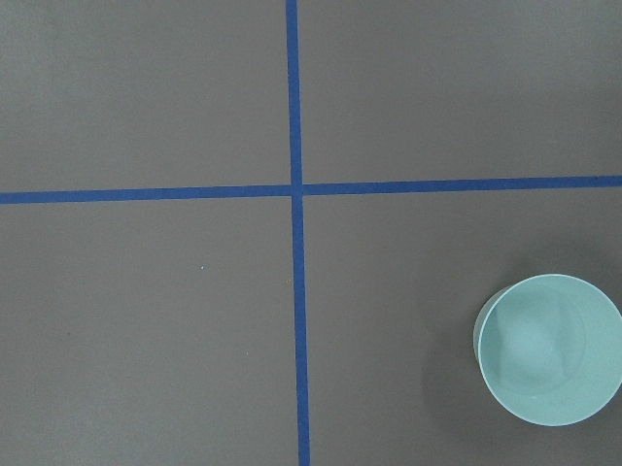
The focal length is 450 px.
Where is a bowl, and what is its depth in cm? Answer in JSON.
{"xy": [547, 334], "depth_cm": 39.9}
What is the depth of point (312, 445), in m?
0.403
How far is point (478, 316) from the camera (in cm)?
39.6
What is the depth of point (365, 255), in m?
0.404
